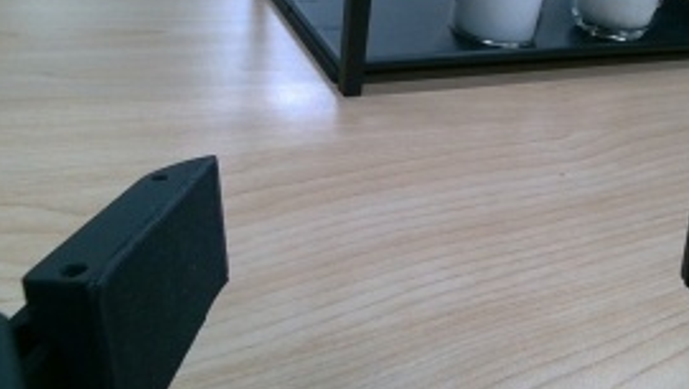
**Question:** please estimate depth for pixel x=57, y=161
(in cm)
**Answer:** 21.8 cm

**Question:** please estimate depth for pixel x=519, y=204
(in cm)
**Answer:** 22.1 cm

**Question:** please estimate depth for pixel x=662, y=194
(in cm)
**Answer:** 23.4 cm

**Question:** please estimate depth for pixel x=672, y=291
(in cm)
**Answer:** 18.7 cm

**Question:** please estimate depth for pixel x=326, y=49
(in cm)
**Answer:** 29.7 cm

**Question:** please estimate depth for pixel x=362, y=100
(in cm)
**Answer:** 27.9 cm

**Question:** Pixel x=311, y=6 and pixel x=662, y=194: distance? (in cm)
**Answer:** 23.9 cm

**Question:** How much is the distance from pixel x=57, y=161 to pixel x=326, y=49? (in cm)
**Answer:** 14.2 cm

